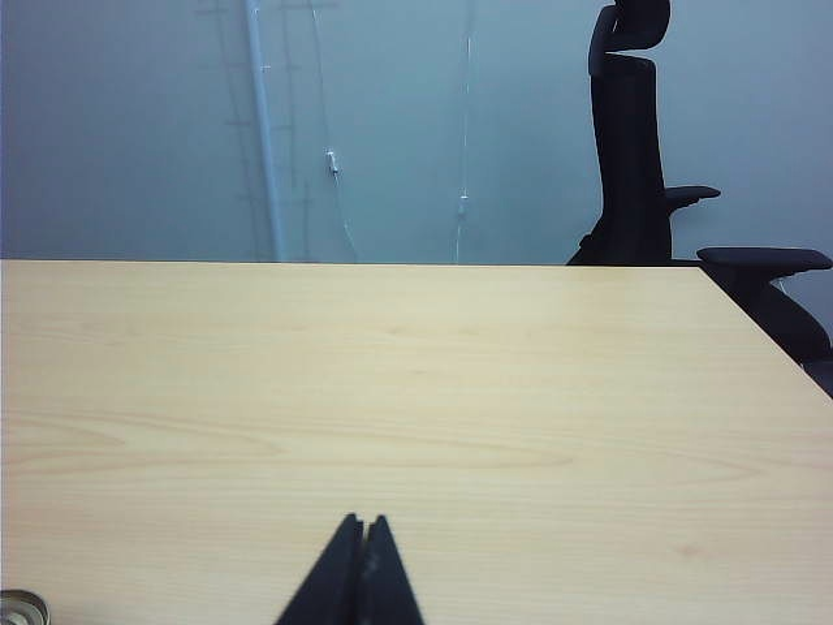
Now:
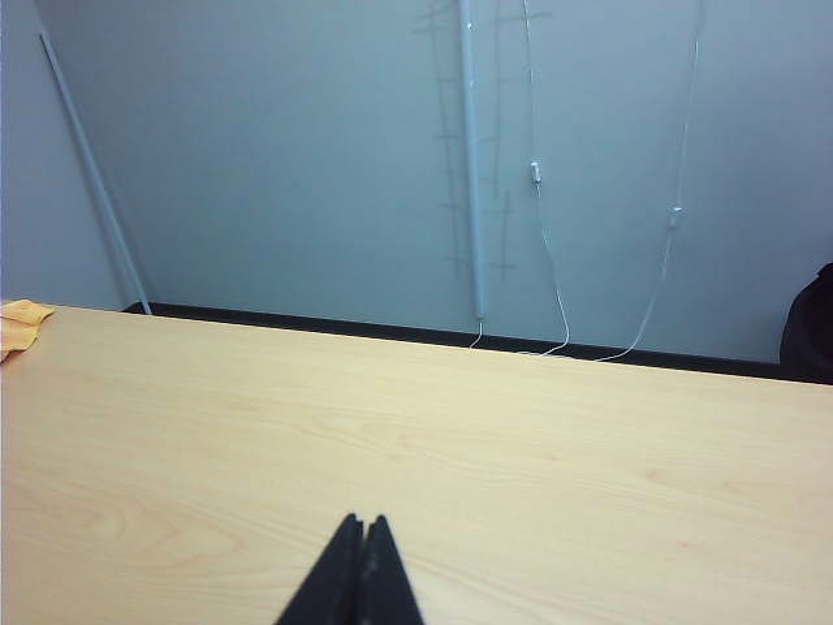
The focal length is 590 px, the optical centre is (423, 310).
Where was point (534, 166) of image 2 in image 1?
[330, 155]
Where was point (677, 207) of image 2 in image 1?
[464, 195]
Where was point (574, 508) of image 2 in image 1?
[319, 363]
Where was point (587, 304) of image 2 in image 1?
hidden
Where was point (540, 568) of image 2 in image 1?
[273, 407]
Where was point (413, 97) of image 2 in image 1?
[199, 78]
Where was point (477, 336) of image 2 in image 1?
hidden
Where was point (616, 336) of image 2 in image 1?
hidden
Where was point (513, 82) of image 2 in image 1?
[304, 70]
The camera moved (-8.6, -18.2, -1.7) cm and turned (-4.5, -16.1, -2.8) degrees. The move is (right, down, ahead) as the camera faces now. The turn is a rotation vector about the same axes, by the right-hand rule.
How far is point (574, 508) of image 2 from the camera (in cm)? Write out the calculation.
Same point in image 1: (319, 363)
Lens distortion: small
Corrected for the turn = (319, 363) rotated by (4.5, 16.1, 2.8) degrees = (485, 315)
Parallax in y = 315 - 508 = -193 px
Pixels from centre = 315 - 310 = 5 px
Depth = (focal length · move down - pixels from centre · move ahead) / parallax = (590 · (-18.2) - 5 · (-1.7)) / (-193) = (-10738 - (-8.5)) / (-193) = -10729.5 / (-193) = 55.6 cm
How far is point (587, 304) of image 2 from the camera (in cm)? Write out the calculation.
Same point in image 1: hidden, so can't triangulate
Estimated depth ≈ 199.7 cm
